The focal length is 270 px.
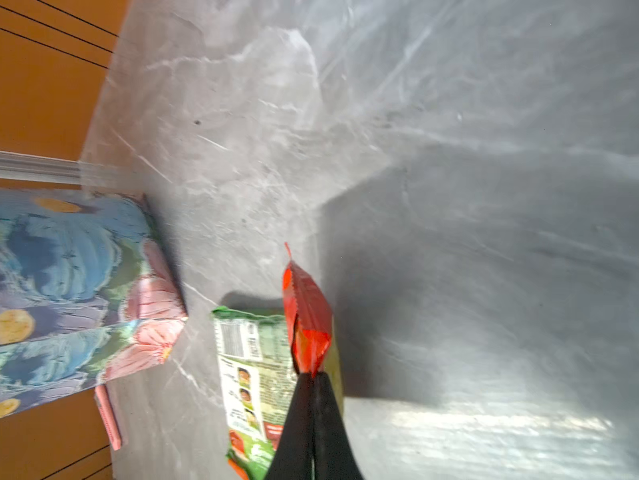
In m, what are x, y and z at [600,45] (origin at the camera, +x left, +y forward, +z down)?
(-0.103, 0.100, -0.067)

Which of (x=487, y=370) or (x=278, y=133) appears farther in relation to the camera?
(x=278, y=133)

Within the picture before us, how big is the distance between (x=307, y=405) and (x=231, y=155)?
22.6 cm

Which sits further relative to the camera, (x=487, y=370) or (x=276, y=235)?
(x=276, y=235)

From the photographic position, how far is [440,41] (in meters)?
0.133

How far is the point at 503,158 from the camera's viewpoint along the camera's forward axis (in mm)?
120

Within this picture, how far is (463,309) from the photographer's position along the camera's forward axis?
0.133 meters

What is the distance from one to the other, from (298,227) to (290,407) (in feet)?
0.438

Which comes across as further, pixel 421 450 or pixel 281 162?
pixel 281 162

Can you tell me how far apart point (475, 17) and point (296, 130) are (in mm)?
118

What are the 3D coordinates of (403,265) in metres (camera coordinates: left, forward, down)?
(-0.046, 0.151, 0.013)

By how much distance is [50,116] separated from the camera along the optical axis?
551 millimetres

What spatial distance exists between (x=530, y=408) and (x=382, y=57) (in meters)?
0.177

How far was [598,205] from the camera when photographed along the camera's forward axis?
0.338 feet

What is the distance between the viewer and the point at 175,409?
35.0cm

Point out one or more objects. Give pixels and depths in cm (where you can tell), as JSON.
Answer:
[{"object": "pink strip", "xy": [108, 415], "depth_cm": 53.7}, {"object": "red snack", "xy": [308, 316]}, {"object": "green snack", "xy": [251, 374], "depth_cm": 22.0}]

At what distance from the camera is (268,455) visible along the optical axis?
220 millimetres

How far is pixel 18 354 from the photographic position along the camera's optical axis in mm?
223
